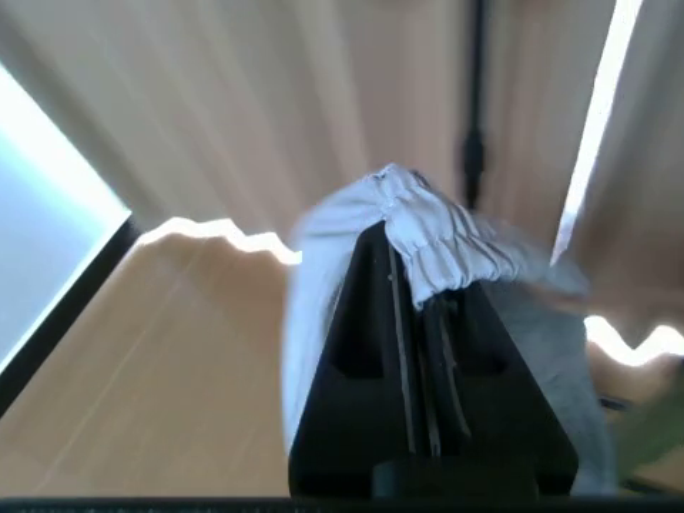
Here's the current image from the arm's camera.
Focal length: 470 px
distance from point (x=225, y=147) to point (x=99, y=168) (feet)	2
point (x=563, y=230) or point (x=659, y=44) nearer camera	point (x=659, y=44)
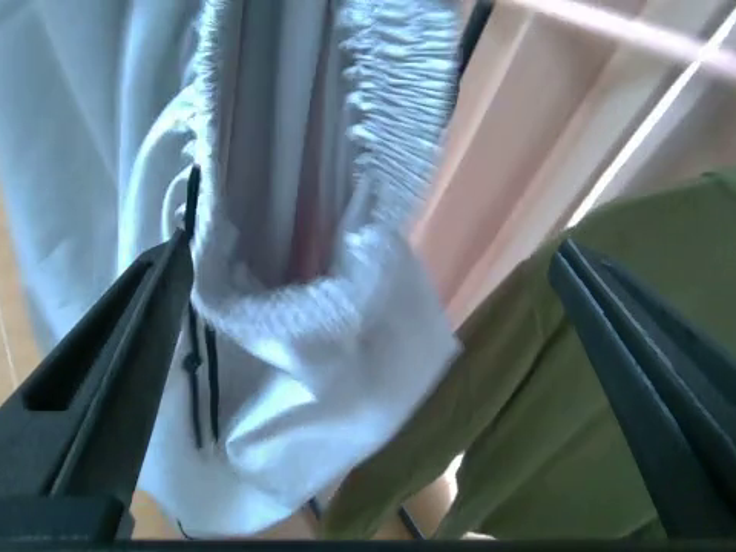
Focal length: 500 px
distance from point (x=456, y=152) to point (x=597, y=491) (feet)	2
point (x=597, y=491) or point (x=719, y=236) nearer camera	point (x=719, y=236)
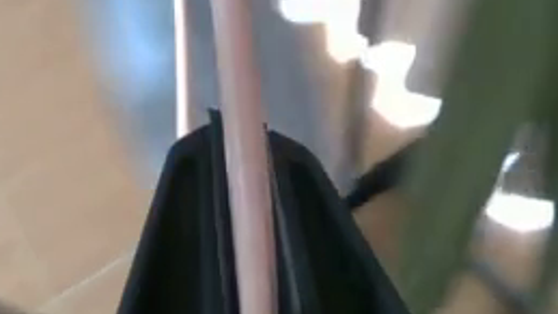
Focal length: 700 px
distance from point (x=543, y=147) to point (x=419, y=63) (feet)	2
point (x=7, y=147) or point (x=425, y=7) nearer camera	point (x=425, y=7)
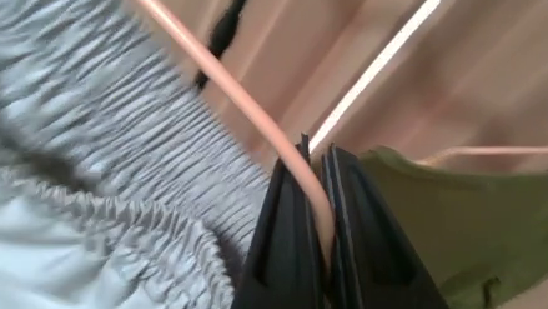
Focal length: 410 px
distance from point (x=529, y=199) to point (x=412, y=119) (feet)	1
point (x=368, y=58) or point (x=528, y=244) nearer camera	point (x=528, y=244)
